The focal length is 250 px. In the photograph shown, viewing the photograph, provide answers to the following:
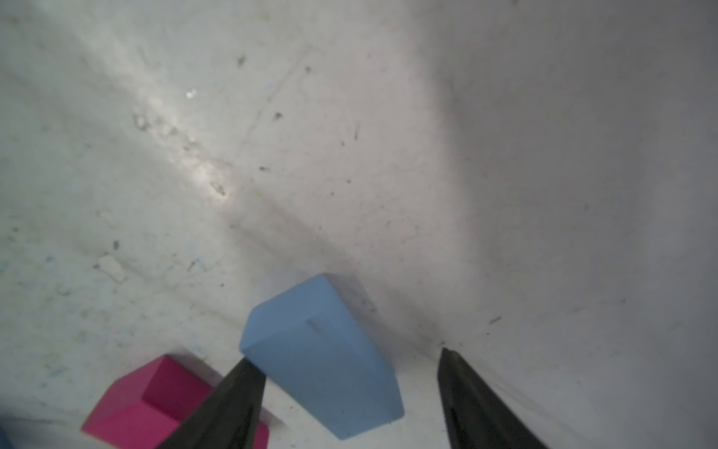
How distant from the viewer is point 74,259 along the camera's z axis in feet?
0.229

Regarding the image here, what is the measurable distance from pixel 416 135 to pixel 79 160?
8.1cm

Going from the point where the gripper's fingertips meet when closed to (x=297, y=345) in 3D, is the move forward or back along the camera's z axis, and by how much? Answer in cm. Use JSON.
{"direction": "back", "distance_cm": 2.5}

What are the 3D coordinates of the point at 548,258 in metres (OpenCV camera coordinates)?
(0.067, 0.011, 0.085)

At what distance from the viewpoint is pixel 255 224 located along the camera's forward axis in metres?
0.070

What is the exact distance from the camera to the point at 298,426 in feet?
0.383

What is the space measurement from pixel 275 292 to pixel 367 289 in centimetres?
3.0

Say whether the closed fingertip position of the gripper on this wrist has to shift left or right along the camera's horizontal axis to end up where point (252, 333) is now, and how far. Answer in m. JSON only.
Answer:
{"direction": "left", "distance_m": 0.029}

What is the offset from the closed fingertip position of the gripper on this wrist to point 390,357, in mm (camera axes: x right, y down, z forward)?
(15, -1, 6)

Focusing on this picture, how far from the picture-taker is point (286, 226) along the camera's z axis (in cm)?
7.1

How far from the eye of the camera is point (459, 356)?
88 millimetres

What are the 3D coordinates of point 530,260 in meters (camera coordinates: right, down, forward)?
(0.061, 0.011, 0.085)

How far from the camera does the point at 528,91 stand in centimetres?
6.1

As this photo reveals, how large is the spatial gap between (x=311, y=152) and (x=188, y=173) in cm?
3.1

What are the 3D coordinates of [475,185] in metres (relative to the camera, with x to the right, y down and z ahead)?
(0.035, -0.010, 0.071)

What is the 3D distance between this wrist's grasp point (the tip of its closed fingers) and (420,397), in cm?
4.3

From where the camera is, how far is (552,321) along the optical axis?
0.100 metres

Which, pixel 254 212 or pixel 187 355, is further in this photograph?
pixel 187 355

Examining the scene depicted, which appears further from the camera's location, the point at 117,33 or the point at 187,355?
the point at 187,355

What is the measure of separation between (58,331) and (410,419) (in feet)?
0.467

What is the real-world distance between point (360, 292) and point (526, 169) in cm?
6.0

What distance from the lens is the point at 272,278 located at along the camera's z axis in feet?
0.258

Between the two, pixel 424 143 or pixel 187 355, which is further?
pixel 187 355

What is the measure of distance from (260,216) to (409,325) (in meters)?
0.064

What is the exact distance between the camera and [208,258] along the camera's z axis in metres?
0.074
